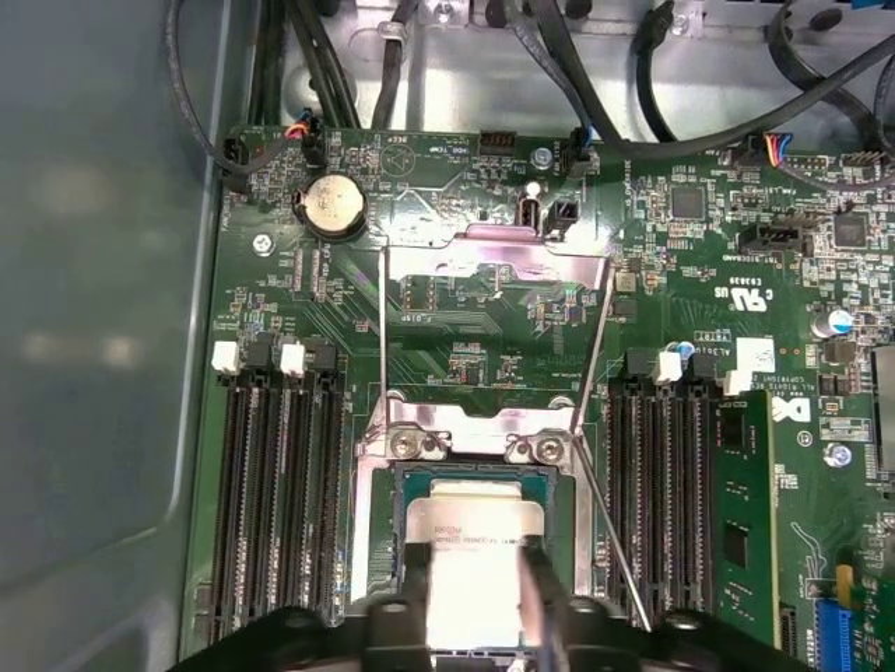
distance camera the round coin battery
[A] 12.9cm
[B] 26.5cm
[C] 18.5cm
[C]
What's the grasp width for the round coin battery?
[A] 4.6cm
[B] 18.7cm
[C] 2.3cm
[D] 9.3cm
[C]
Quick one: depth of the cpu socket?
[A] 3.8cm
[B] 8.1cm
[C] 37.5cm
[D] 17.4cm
[D]
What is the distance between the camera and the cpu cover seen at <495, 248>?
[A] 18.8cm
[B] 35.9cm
[A]
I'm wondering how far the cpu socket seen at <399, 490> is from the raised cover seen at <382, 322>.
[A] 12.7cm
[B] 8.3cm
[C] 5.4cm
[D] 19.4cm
[C]
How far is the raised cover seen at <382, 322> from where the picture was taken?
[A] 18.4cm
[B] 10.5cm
[A]
